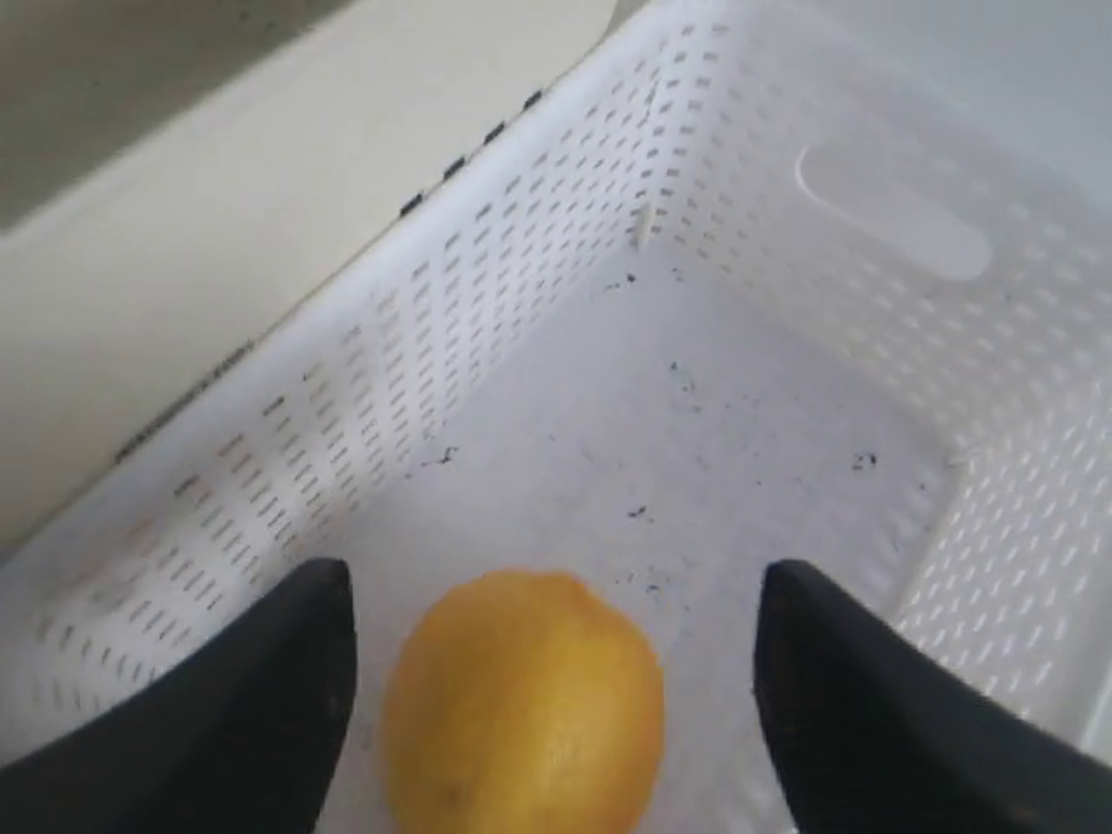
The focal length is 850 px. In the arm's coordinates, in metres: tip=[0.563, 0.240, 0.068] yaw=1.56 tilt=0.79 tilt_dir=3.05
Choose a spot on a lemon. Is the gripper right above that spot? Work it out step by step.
Lemon: at (523, 713)
Going straight down, the gripper lands at: (533, 663)
Gap right in the picture ≈ -0.001 m
Gap up in the picture ≈ -0.009 m
Picture right, in the arm's axes = (cos(yaw), sin(yaw)) = (cos(1.56), sin(1.56)) = (0.011, 1.000)
Picture up, in the arm's axes = (-sin(yaw), cos(yaw)) = (-1.000, 0.011)
Move = gap right × picture right + gap up × picture up = -0.001 × (0.011, 1.000) + (-0.009) × (-1.000, 0.011) = (0.009, -0.001) m
Goal = tip + move = (0.563, 0.240) + (0.009, -0.001) = (0.572, 0.239) m
Length of the move = √(0.009² + (-0.001)²) = 0.009 m
Lined up (within 0.02 m)? 0.009 < 0.02, so yes
